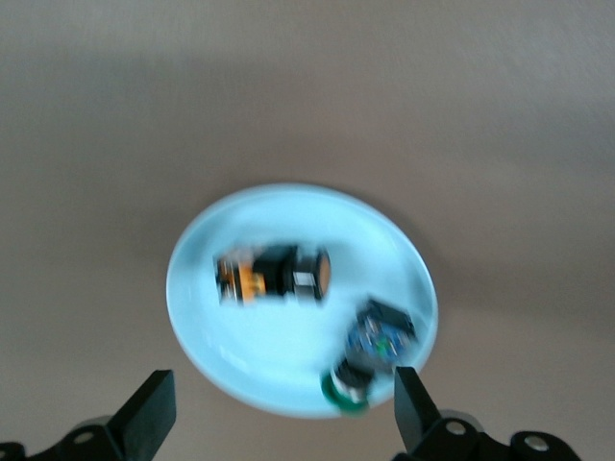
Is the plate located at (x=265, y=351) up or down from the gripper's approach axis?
down
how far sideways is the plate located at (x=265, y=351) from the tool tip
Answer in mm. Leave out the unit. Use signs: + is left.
+25
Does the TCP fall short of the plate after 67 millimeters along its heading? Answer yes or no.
yes
